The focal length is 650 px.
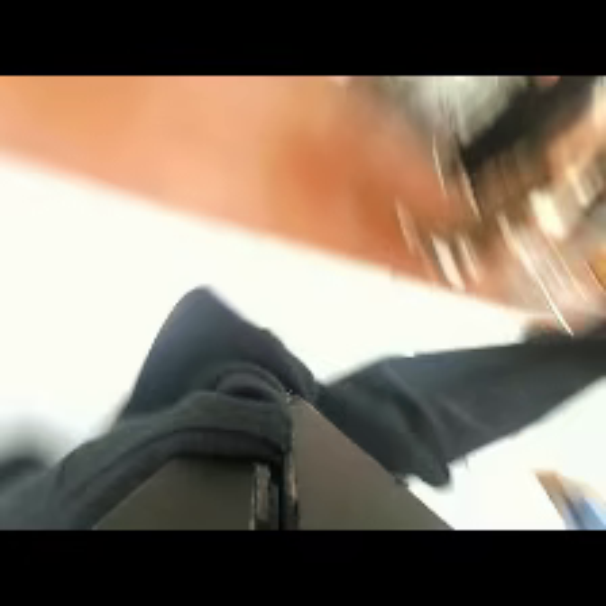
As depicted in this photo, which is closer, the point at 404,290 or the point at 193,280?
the point at 193,280

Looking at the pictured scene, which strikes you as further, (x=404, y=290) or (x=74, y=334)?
(x=404, y=290)

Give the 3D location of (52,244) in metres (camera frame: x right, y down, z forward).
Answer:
(-0.254, -0.076, 0.717)

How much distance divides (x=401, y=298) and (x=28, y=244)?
2.099 feet

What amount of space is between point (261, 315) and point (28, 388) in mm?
336

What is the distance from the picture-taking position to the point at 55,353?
660mm

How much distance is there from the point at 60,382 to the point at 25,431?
0.238ft

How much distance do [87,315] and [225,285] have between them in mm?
210

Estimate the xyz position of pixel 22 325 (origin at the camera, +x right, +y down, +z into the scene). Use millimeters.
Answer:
(-260, 13, 651)

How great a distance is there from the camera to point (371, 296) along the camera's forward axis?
106.8cm

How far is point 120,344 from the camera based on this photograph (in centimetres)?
71.5

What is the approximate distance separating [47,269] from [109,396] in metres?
0.157

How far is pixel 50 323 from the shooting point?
67.2 centimetres

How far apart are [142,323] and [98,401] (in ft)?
0.409

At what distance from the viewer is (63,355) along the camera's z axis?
66.4 cm

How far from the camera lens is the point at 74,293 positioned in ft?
2.324

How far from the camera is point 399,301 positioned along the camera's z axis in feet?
3.646

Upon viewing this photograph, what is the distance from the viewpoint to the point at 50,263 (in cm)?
70.5

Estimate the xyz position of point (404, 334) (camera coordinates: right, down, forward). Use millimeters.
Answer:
(200, 34, 1065)

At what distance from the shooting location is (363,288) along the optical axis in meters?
1.066
